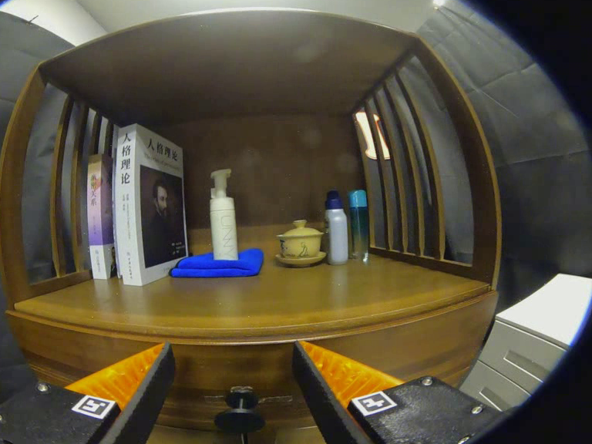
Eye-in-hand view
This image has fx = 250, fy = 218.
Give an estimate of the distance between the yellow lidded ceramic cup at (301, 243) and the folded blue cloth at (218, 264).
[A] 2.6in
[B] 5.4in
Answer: B
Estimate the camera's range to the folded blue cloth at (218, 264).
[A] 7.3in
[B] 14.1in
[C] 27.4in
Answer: B
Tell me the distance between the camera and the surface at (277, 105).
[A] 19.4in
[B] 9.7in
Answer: A
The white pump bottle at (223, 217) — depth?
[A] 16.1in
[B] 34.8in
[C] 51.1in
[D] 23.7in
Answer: A
